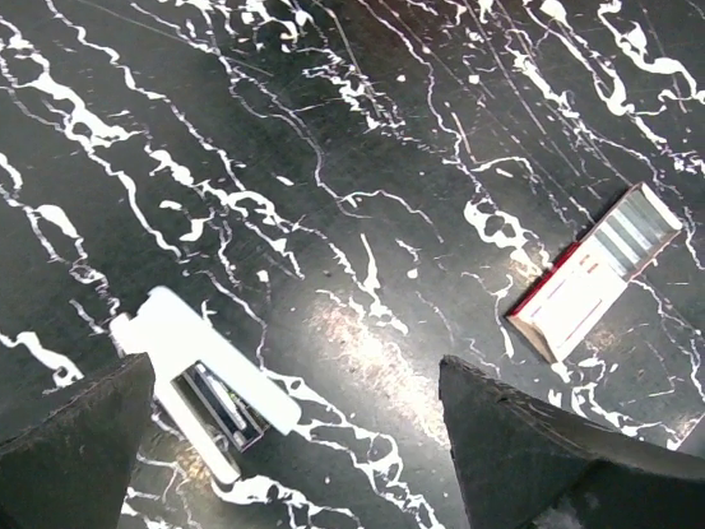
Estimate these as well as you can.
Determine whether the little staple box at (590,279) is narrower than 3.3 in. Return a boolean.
True
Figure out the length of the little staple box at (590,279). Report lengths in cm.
12.6 cm.
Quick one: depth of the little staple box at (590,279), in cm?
30.3 cm.
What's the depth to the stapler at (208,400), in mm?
264 mm.
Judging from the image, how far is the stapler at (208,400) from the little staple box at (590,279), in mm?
240 mm.
